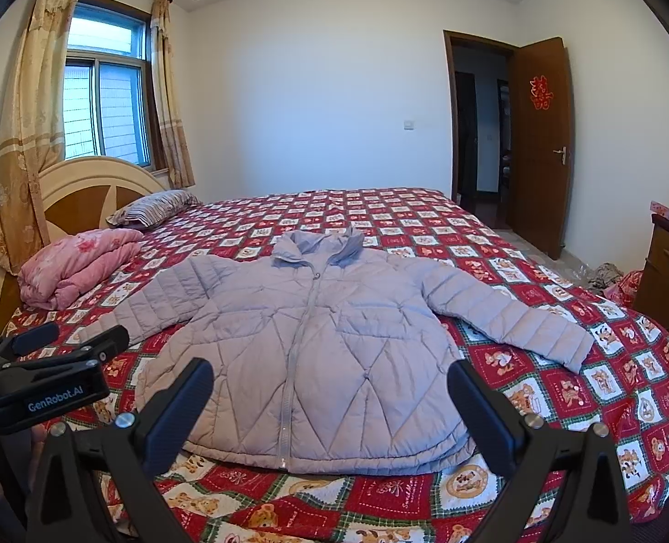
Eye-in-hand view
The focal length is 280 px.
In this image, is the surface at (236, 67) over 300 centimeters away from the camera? no
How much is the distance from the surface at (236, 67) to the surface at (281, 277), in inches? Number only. 95.8
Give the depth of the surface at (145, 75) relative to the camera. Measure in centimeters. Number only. 145.6
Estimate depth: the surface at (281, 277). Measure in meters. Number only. 0.624
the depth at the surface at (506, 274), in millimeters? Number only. 620
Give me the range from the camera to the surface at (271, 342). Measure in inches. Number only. 16.3
